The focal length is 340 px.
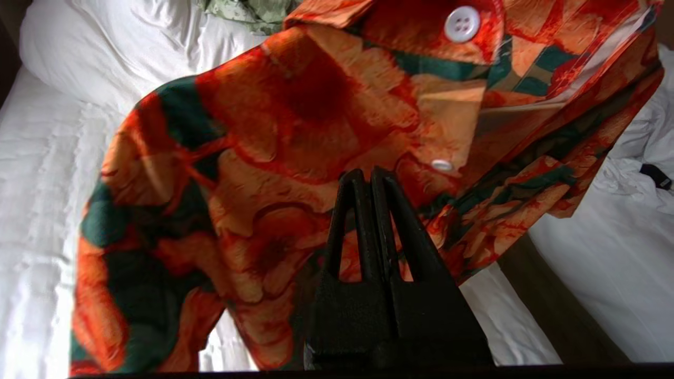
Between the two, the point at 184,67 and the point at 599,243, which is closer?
the point at 184,67

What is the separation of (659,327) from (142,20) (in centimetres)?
161.5

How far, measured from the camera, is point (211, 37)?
0.86 meters

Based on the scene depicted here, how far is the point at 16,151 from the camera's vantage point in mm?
841

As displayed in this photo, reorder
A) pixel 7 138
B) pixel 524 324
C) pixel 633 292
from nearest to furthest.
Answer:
pixel 524 324 → pixel 7 138 → pixel 633 292

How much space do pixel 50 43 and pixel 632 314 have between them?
1.85 metres

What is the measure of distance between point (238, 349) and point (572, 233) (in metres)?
1.14

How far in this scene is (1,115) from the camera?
3.000ft

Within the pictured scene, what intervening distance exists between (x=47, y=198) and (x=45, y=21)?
1.733 ft

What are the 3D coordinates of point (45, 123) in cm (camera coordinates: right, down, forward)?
(-78.8, -19.4, 91.2)

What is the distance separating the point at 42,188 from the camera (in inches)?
30.95

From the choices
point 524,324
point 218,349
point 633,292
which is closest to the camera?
point 218,349

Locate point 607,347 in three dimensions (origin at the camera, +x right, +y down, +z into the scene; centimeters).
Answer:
(92.8, 52.4, 115.5)

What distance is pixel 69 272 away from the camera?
0.67 m

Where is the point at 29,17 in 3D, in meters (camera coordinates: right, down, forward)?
(-0.859, -0.496, 0.945)

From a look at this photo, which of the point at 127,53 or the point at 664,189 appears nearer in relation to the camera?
the point at 127,53

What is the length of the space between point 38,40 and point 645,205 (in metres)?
1.87

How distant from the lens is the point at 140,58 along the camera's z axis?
0.88m

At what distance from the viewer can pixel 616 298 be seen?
105.4 cm

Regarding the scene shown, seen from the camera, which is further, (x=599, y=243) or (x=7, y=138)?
(x=599, y=243)

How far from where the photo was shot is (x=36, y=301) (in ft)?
2.06

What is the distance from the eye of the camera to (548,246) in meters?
1.26

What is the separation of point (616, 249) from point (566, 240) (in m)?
0.16
